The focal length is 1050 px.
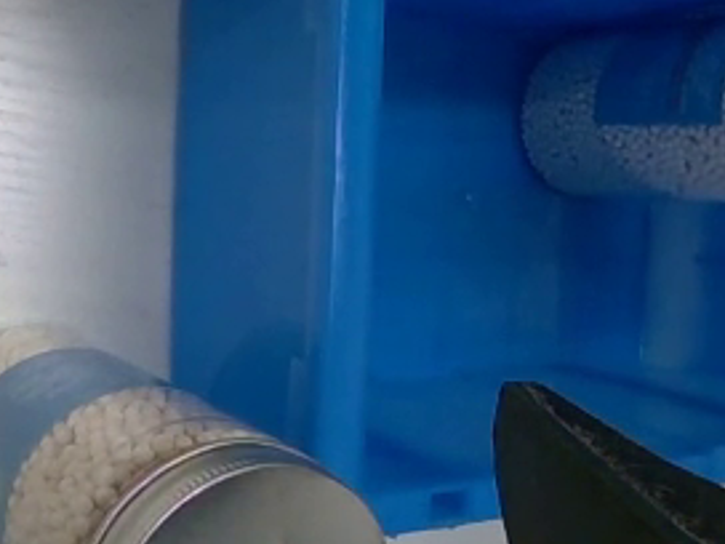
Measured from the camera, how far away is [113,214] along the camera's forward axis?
1.019 feet

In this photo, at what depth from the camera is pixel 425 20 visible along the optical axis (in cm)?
36.2

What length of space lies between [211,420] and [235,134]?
10.2 cm

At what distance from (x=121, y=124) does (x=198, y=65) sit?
3.0cm

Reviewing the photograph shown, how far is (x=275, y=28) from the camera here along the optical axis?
259 millimetres

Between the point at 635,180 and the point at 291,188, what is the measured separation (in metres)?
0.16

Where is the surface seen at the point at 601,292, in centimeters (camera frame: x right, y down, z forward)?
(9.0, 0.8, 41.6)

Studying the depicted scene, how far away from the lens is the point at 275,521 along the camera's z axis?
0.17 metres

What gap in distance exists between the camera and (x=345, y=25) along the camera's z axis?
0.22 metres

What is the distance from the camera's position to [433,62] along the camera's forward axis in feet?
1.20

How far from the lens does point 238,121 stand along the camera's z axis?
27.8cm

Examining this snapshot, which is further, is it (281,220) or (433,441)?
(433,441)

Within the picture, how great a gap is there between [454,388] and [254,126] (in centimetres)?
14.3

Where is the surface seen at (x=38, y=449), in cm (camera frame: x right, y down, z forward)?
(-6.5, 3.6, 20.5)

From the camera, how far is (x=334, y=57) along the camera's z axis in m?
0.22

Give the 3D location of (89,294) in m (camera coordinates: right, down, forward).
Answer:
(-0.082, 0.007, 0.309)

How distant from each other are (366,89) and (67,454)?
9.9cm

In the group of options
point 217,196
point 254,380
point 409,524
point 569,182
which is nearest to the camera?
point 409,524

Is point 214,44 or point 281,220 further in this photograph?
point 214,44

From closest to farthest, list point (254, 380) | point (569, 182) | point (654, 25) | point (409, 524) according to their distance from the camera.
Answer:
point (409, 524), point (254, 380), point (654, 25), point (569, 182)

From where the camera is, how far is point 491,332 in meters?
0.39

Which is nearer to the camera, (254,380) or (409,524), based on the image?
(409,524)

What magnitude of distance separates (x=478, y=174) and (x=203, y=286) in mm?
126
